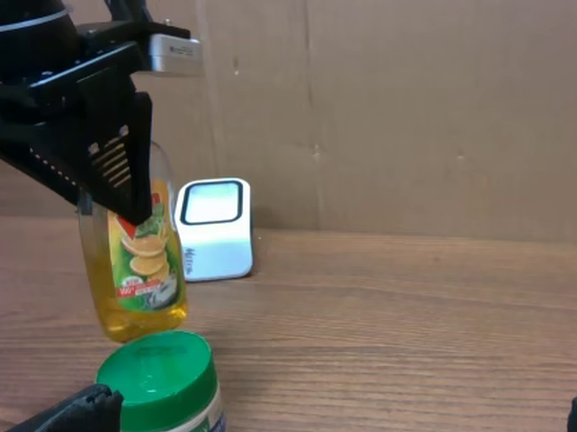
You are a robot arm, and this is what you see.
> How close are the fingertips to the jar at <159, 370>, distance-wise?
Around 0.21 m
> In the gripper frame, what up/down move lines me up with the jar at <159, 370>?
0.10 m down
